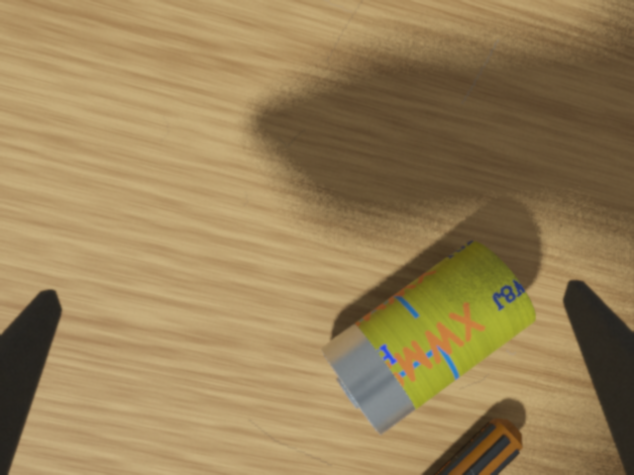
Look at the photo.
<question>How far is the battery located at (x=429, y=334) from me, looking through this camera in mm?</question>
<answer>About 181 mm.</answer>
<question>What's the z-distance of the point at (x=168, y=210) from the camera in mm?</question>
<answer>About 202 mm.</answer>
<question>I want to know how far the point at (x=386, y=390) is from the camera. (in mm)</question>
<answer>About 179 mm.</answer>
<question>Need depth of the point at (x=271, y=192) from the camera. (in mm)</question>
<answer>About 206 mm.</answer>
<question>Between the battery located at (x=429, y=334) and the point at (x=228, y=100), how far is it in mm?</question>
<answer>About 100 mm.</answer>
